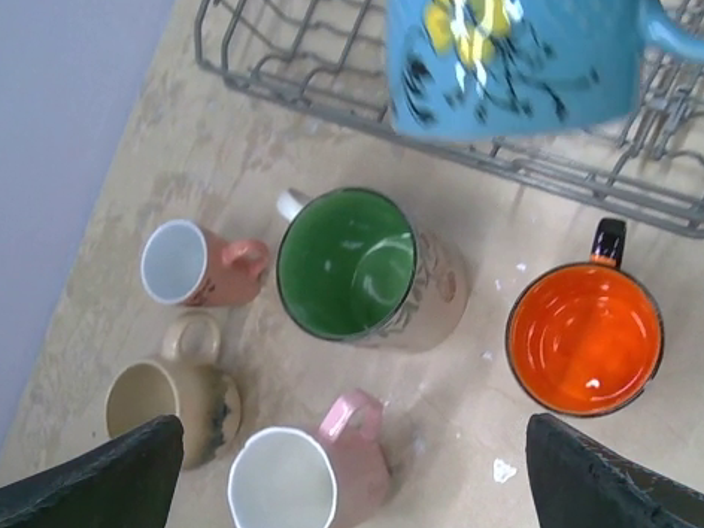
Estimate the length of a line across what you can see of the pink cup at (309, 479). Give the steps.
Actual span ≈ 11.4 cm
Opposite edges: (232, 514), (381, 449)
Apparent span = √((381 - 232)² + (514 - 449)²) = 163 px
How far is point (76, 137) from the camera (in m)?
0.602
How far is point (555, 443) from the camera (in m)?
0.125
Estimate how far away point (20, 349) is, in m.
0.646
